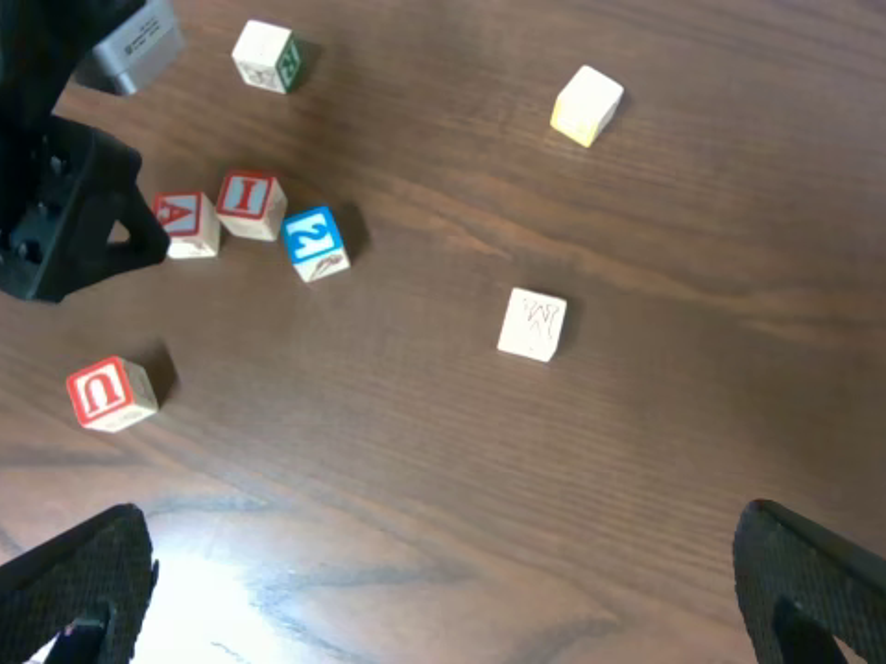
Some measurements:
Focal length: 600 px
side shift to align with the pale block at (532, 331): 0.052 m right
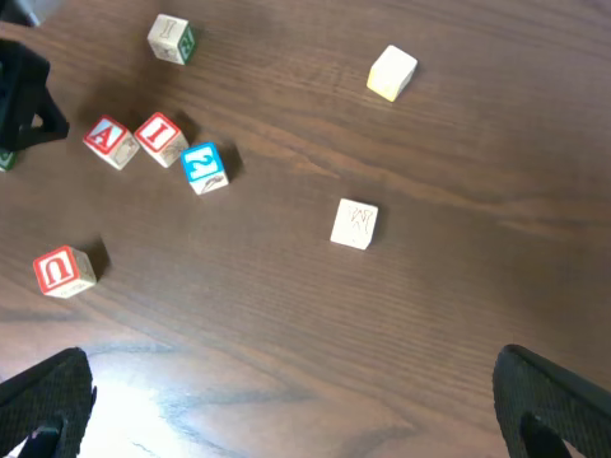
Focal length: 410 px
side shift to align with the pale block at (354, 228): 0.052 m right
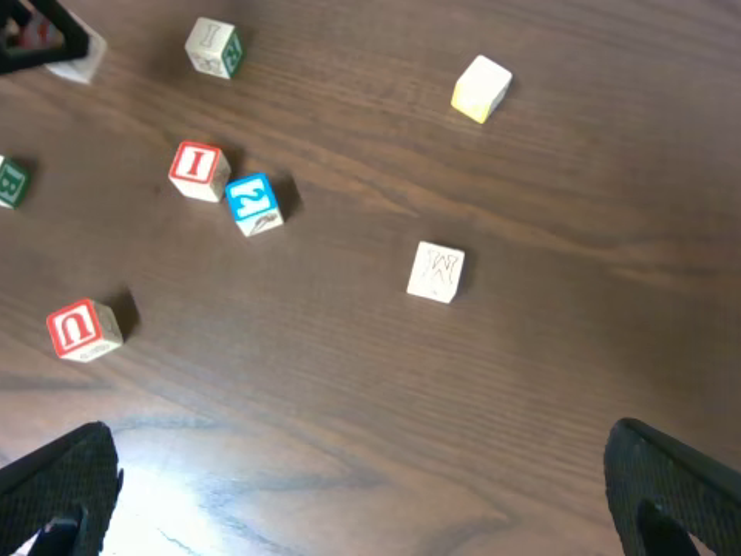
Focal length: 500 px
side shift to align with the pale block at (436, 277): 0.052 m right
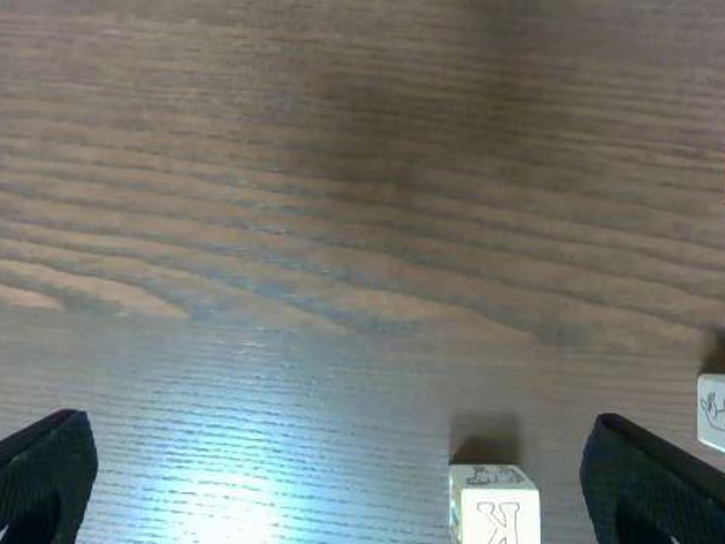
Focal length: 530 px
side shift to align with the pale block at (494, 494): 0.063 m right
